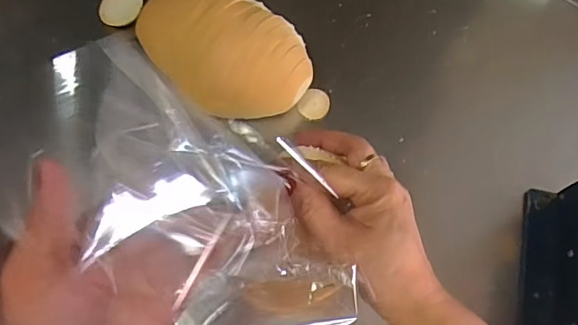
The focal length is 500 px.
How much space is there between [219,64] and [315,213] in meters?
0.226

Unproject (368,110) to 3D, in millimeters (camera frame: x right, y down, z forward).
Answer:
(86, -56, 538)

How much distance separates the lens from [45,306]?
0.769 ft

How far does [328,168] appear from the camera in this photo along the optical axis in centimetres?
31.5

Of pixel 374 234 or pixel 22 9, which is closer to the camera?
pixel 374 234

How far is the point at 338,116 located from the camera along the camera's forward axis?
531mm

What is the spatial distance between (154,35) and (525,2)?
43.7 centimetres

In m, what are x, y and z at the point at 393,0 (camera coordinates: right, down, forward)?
(0.125, -0.193, 0.593)

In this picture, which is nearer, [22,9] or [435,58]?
[435,58]

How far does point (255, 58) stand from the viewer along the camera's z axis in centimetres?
47.6

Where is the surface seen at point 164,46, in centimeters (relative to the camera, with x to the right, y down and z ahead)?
(-12.3, -11.5, 50.3)

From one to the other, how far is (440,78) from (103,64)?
0.433 meters

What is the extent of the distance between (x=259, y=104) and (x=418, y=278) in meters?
0.262

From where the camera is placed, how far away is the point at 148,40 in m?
0.512

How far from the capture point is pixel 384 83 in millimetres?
551

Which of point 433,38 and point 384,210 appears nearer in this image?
point 384,210

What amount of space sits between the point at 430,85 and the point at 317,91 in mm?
128

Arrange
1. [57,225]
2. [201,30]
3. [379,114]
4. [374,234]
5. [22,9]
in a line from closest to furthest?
[57,225] → [374,234] → [201,30] → [379,114] → [22,9]

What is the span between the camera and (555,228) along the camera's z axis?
1.557 feet

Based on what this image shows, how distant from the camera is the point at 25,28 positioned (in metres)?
1.099

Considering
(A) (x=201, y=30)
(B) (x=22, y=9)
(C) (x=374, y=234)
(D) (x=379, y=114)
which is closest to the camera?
(C) (x=374, y=234)

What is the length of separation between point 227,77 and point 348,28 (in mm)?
176

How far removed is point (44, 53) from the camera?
45.28 inches
